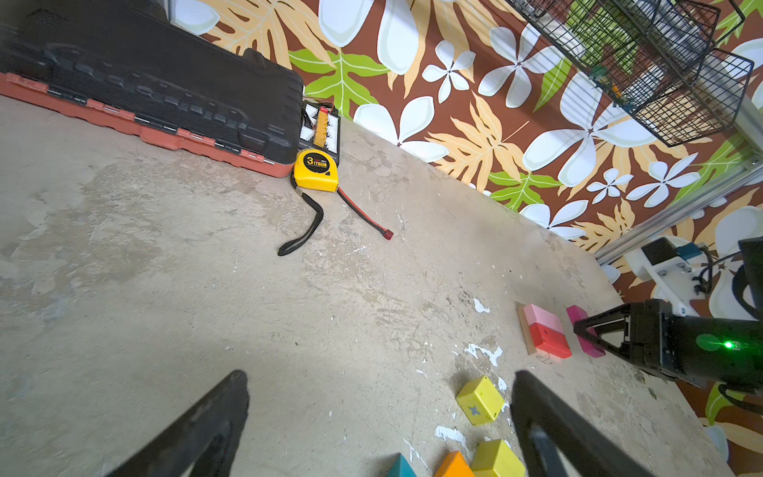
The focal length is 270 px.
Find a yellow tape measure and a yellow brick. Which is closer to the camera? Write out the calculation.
Yellow tape measure: at (316, 176), depth ≈ 34.8 cm
Yellow brick: at (481, 400), depth ≈ 26.3 cm
Compare the depths: 26.3 < 34.8
Closer to the camera: yellow brick
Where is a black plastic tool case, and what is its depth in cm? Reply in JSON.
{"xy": [107, 52], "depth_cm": 24.9}
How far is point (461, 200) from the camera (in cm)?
57.7
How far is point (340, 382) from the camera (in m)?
0.24
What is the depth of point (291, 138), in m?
0.32
